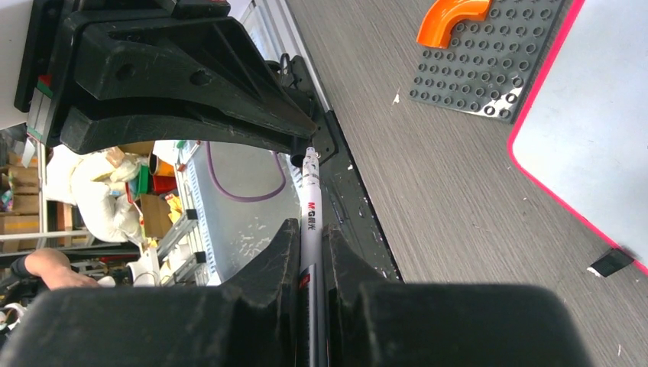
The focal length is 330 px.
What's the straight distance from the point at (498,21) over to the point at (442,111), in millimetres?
Looks like 105 millimetres.
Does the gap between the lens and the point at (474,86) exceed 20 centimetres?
Yes.
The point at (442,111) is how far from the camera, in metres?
0.393 metres, roughly.
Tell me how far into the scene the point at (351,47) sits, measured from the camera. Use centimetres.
I'd say 49.6 centimetres.
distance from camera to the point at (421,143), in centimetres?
Around 41.3 centimetres.
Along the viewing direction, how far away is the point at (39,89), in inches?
4.8 inches.
